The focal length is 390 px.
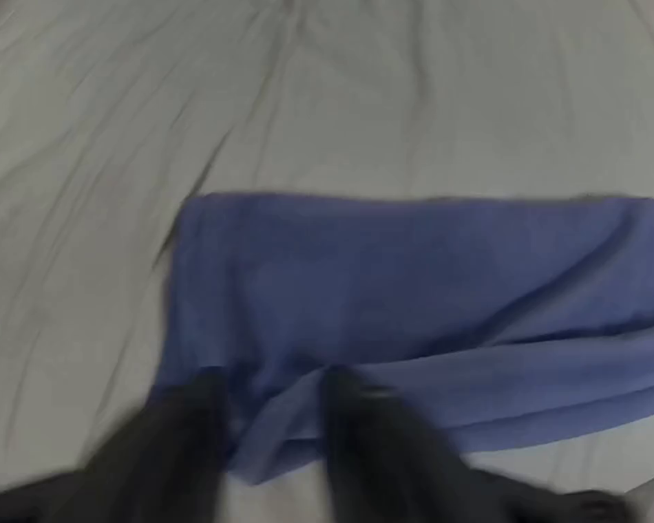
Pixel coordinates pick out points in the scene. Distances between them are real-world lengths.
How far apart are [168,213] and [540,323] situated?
0.230 metres

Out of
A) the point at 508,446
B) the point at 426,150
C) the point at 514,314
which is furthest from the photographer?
the point at 426,150

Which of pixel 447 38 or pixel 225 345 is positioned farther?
pixel 447 38

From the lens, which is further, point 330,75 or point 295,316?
point 330,75

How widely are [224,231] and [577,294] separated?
0.720ft

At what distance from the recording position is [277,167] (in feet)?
0.767

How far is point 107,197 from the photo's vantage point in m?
0.213

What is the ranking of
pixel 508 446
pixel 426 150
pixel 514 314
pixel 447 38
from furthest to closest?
pixel 447 38 > pixel 426 150 > pixel 514 314 > pixel 508 446

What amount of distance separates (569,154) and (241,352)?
28.2cm

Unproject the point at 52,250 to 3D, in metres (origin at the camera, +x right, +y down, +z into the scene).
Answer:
(-0.165, -0.003, 0.199)

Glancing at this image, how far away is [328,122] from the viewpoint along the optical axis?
0.249 meters

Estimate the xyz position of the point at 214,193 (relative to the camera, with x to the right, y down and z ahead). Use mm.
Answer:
(-67, -40, 223)

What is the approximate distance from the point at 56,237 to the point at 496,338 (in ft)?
0.873

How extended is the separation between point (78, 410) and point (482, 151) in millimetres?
302

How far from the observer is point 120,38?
256 millimetres

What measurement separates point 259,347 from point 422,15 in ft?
1.005

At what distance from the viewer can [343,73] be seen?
0.265 metres

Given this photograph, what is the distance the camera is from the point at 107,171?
8.64 inches

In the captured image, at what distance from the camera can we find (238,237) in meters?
0.212

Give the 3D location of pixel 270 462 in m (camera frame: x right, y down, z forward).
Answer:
(-0.025, 0.099, 0.175)

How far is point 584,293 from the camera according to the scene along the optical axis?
21.8 cm

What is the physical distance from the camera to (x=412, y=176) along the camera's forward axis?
0.802ft

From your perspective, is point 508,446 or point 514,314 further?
point 514,314
